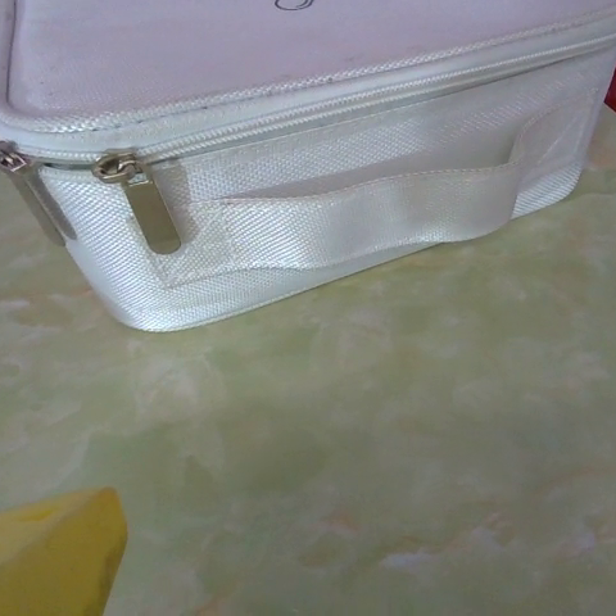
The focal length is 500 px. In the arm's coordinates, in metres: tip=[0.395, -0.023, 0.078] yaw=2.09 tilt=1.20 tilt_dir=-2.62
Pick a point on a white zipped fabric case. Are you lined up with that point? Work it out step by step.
White zipped fabric case: pixel (334, 193)
Where the gripper would land, going straight down: (379, 599)
Error right in the picture ≈ -0.010 m
Error up in the picture ≈ 0.116 m
Picture right, in the arm's axes = (cos(yaw), sin(yaw)) = (cos(2.09), sin(2.09)) = (-0.496, 0.868)
Picture up, in the arm's axes = (-sin(yaw), cos(yaw)) = (-0.868, -0.496)
Move = error right × picture right + error up × picture up = -0.010 × (-0.496, 0.868) + 0.116 × (-0.868, -0.496) = (-0.096, -0.066) m
New position = tip + move = (0.395, -0.023) + (-0.096, -0.066) = (0.299, -0.089) m
Distance to move = √((-0.096)² + (-0.066)²) = 0.116 m
Lined up (within 0.02 m)? 0.116 ≥ 0.02, so no
